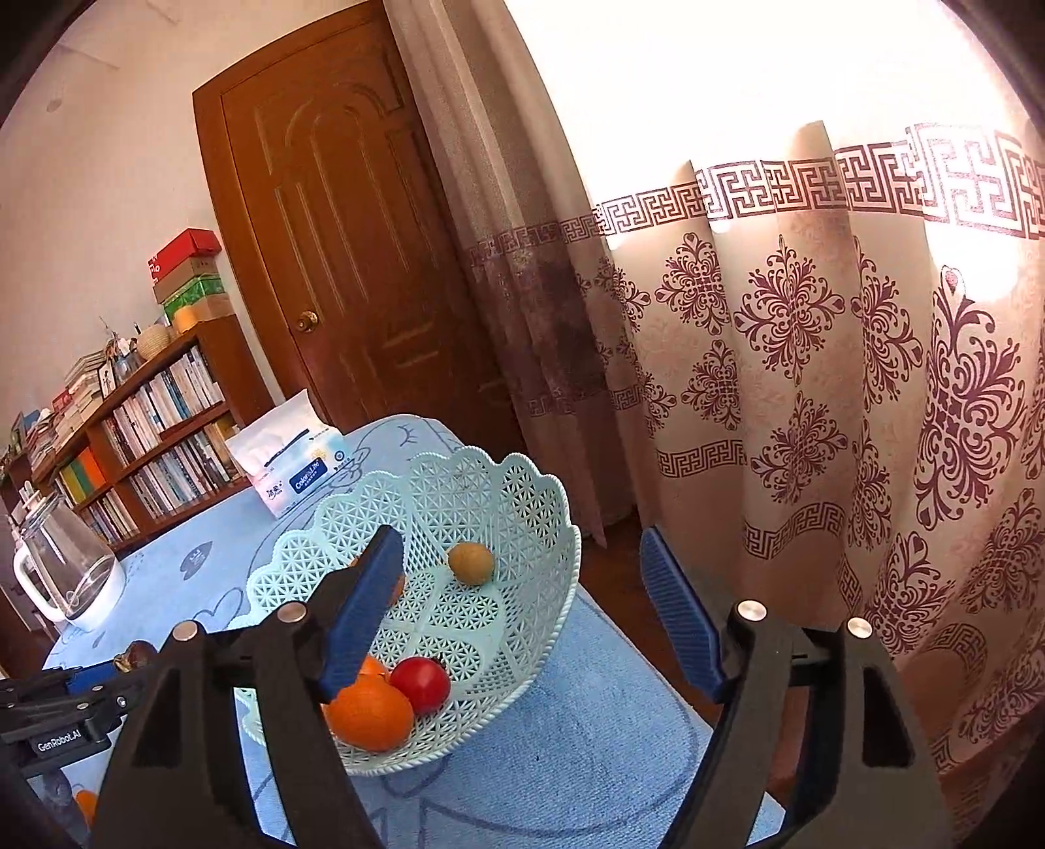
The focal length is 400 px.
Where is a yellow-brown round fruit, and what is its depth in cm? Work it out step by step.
Location: (469, 558)
Endpoints: (449, 564), (494, 564)
Size in the image = 494 − 449 = 45 px
Real size ≈ 2.7 cm
Distance from the camera = focal length × real size ÷ size in the image = 400 × 2.7 ÷ 45 = 24.0 cm
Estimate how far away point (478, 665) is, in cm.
18.2
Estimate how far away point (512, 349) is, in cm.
96.9
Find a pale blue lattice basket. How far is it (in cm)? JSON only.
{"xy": [495, 635], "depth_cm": 19.6}
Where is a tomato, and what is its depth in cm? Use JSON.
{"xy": [422, 679], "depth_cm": 15.3}
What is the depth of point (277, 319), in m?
1.17
